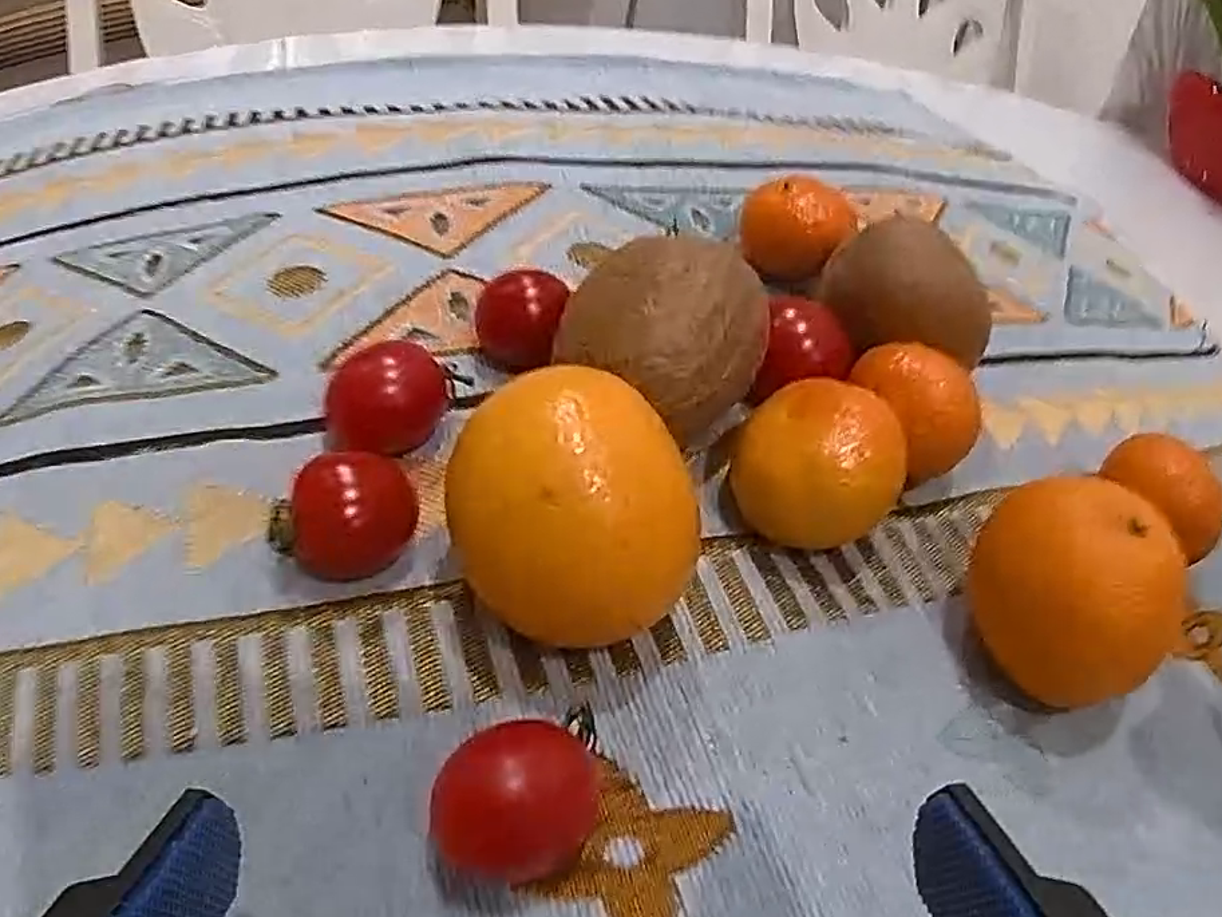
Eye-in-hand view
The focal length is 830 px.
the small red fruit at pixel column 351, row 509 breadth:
2.8 centimetres
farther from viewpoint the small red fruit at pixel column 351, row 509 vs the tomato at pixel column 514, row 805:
The small red fruit
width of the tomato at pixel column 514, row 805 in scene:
2.8 centimetres
